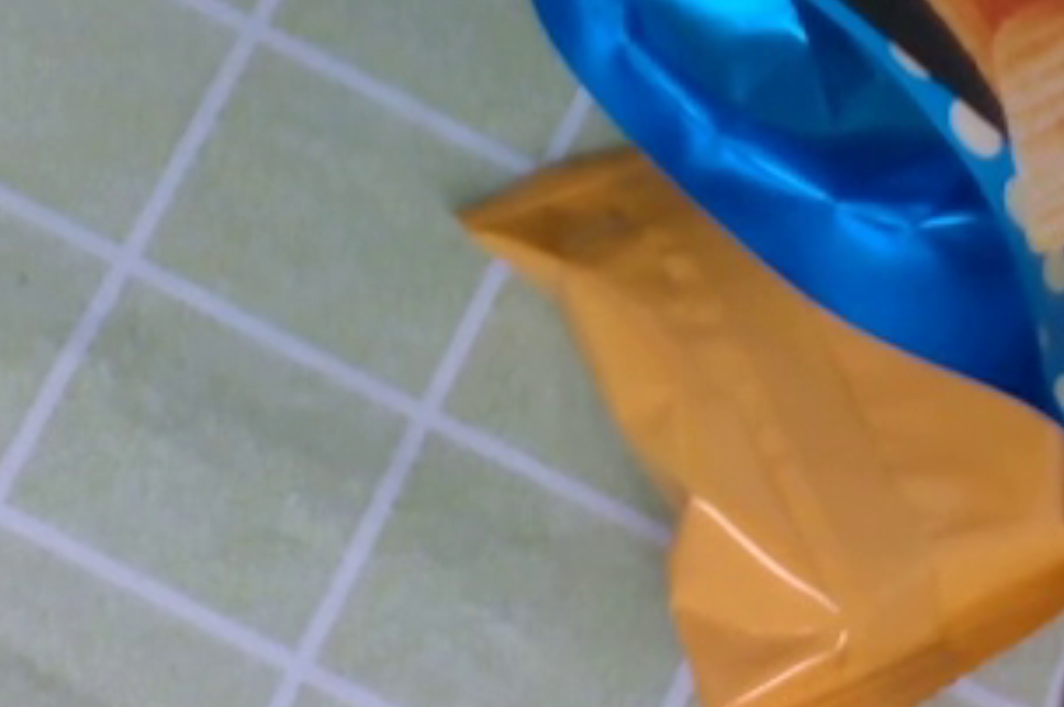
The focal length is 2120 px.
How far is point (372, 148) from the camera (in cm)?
31.4
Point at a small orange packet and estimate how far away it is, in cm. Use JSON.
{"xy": [887, 519], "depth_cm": 28.2}
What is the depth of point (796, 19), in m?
0.264
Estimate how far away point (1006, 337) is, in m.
0.272
